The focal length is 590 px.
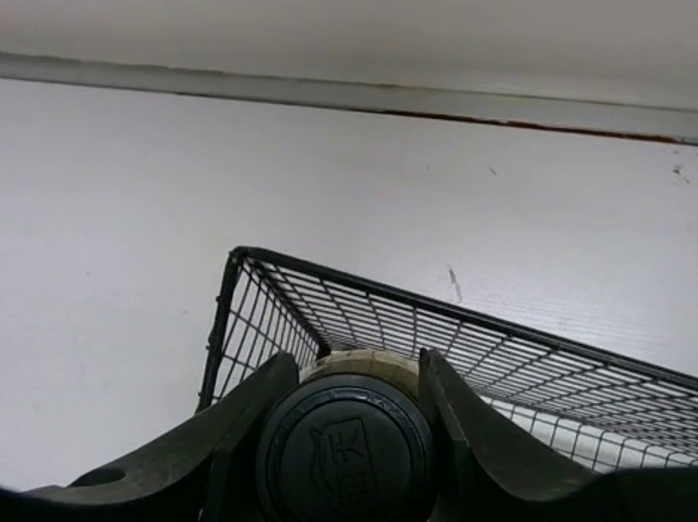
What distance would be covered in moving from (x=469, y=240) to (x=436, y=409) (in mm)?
309

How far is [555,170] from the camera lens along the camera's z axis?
414mm

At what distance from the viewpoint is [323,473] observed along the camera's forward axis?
95 millimetres

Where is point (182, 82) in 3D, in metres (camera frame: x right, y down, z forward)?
(-0.127, -0.136, 0.462)

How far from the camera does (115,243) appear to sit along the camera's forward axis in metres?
0.424

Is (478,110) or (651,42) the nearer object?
(651,42)

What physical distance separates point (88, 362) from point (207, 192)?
0.464ft

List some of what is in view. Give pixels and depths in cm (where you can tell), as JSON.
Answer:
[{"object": "tall dark bottle", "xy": [344, 475], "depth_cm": 9.5}, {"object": "wire basket", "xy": [570, 374]}]

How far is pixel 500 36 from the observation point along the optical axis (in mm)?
386

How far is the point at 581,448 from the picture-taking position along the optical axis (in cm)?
35.7

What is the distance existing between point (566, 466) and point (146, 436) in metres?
0.358

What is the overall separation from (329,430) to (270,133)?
367 millimetres

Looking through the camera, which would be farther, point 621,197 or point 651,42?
point 621,197

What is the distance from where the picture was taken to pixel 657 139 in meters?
0.418

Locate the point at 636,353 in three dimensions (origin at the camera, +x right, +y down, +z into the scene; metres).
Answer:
(0.188, 0.060, 0.372)

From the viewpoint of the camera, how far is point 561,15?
0.361 meters

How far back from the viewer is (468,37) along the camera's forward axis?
39.2 cm

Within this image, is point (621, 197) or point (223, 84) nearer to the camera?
point (621, 197)
